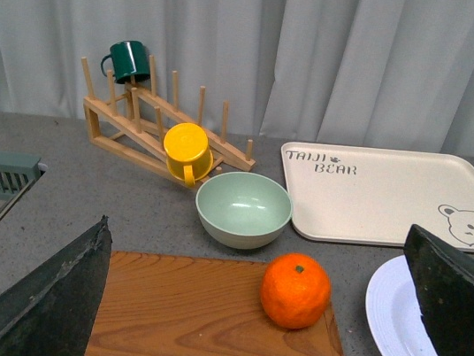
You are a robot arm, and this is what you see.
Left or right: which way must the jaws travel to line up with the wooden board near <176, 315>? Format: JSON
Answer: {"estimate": "left"}
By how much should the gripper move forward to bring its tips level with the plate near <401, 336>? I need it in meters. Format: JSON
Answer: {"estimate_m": 0.162}
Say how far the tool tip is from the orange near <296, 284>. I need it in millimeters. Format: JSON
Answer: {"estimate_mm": 285}
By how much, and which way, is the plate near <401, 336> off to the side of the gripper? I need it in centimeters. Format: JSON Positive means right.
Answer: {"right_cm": 18.7}
